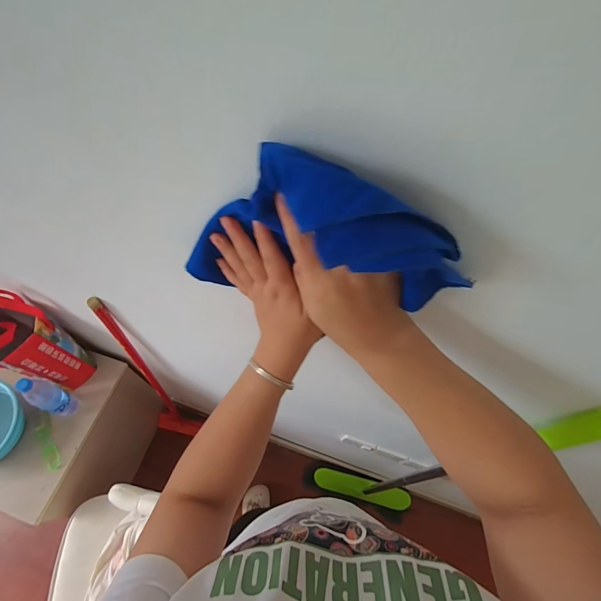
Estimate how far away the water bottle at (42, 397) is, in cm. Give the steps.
Edges: (16, 381), (75, 411)
True span ≈ 17.0 cm
Apparent span = √((75 − 16)² + (411 − 381)²) = 66 px
Focal length ≈ 330 px
Depth = focal length × true span / apparent span = 330 × 17.0 / 66 = 85.0 cm
